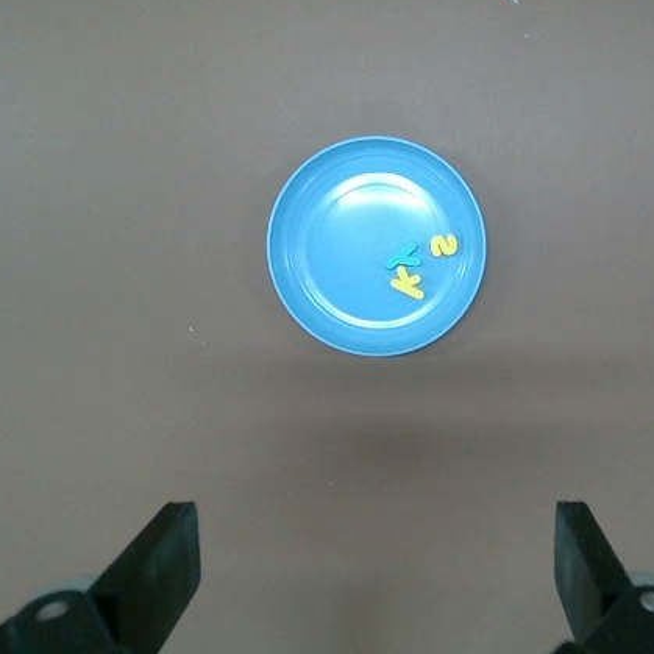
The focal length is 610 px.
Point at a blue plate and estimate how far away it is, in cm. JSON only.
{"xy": [375, 236], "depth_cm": 56.0}
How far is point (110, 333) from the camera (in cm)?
58.2
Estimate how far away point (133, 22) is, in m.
0.55
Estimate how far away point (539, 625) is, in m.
0.60
